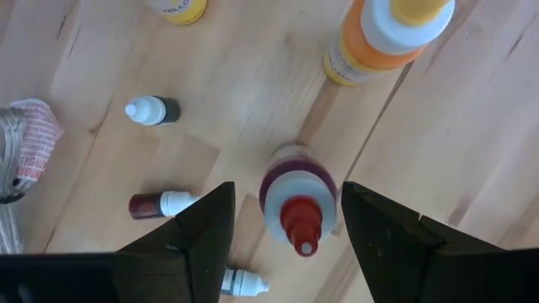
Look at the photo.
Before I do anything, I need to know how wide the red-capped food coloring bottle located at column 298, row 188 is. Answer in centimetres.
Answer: 3.5 cm.
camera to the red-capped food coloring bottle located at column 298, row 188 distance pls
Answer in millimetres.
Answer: 100 mm.
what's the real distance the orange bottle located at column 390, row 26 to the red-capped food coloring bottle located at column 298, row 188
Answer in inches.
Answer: 2.5 in.
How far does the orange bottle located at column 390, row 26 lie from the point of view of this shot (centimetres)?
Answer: 9.1 cm.
